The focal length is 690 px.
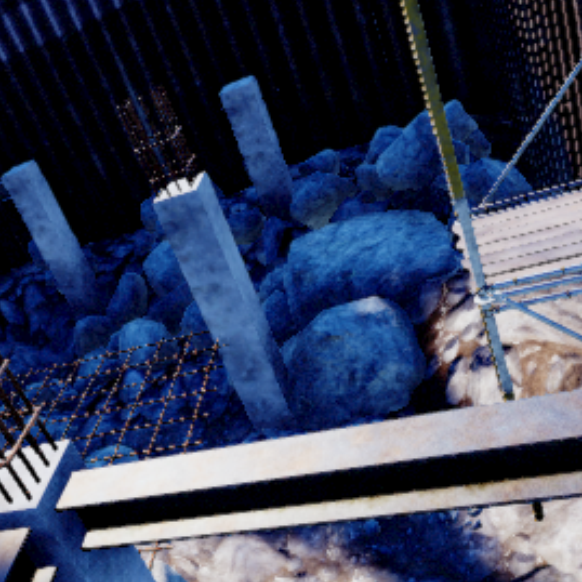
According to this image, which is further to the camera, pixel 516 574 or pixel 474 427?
pixel 516 574

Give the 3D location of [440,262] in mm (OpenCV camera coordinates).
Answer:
(1953, -370, 10118)

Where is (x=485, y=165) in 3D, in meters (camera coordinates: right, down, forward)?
(2.78, -1.85, 11.11)

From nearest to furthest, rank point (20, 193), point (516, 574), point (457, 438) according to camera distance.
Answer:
point (457, 438) → point (516, 574) → point (20, 193)

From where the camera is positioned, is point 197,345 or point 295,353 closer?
point 295,353

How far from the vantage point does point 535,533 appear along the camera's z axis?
7.33m

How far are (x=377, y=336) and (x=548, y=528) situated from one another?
304cm

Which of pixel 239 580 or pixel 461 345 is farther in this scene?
pixel 461 345

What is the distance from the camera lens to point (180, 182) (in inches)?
341

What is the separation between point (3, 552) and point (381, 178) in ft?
31.3

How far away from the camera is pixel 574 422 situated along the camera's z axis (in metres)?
3.53

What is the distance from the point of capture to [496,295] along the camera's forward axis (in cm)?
614

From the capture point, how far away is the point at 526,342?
8471 mm

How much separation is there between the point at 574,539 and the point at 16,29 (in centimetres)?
1409

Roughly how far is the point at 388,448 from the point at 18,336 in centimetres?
1451

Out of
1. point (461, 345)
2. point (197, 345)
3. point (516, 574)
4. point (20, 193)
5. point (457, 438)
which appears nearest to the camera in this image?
point (457, 438)

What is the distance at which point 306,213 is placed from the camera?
41.3 feet

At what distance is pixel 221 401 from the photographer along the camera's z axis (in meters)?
11.4

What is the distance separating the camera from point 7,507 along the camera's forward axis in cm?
397

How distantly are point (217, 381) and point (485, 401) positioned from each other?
4.52 m

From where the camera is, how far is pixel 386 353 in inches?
367

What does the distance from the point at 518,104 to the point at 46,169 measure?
408 inches

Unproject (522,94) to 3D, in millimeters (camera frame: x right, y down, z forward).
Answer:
(3459, -3045, 11716)
